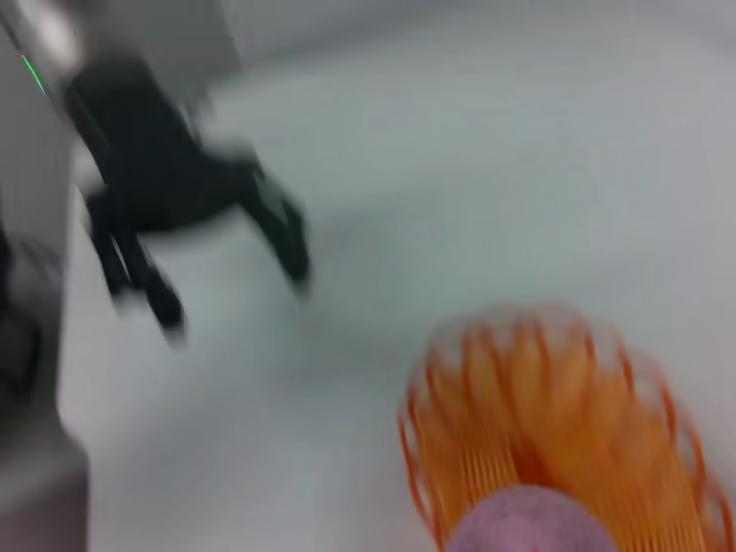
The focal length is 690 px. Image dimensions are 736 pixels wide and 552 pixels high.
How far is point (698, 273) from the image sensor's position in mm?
438

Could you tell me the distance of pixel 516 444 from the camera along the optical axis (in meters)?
0.371

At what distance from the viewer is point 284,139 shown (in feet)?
2.305

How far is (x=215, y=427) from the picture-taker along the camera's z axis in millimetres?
439

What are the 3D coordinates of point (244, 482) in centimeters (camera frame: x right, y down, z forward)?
(-7.5, 11.8, 40.3)

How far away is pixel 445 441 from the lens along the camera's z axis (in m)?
0.377

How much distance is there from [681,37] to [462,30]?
0.781 ft

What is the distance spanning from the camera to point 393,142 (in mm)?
648

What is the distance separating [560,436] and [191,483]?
21.3 centimetres

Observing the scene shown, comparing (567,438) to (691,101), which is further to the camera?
(691,101)

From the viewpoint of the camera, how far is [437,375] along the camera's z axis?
41.3 centimetres

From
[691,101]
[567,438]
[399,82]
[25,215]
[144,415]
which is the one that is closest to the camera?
[567,438]

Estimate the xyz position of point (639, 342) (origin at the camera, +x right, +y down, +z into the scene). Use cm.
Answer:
(15.4, 3.8, 40.9)

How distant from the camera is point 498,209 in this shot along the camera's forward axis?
53.4 centimetres

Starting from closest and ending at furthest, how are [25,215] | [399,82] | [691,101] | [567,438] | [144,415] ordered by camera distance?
[567,438], [144,415], [691,101], [399,82], [25,215]

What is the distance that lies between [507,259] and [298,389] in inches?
6.74

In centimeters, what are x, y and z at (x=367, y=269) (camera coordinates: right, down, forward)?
(-0.6, -0.6, 52.0)

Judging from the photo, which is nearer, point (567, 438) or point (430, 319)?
point (567, 438)

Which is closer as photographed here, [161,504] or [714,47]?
[161,504]

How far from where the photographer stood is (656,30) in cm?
67.6

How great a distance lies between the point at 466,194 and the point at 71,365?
327mm

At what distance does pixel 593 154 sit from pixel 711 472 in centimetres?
29.0

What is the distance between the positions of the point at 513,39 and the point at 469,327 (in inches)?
16.38
